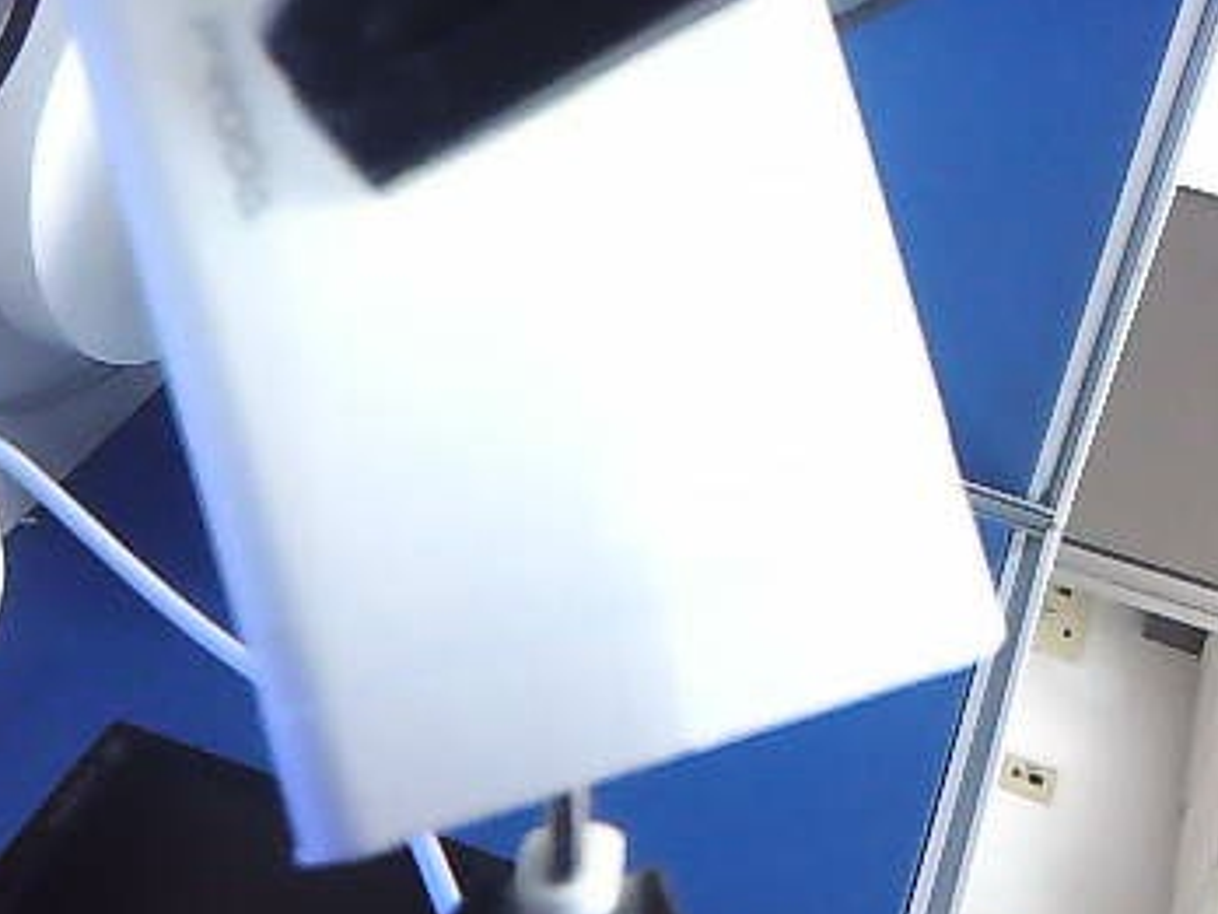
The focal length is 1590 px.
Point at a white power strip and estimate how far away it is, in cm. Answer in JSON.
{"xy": [565, 432], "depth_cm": 9.6}
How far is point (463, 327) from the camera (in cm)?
9.6
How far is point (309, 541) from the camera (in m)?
0.095
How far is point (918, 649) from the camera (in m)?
0.102
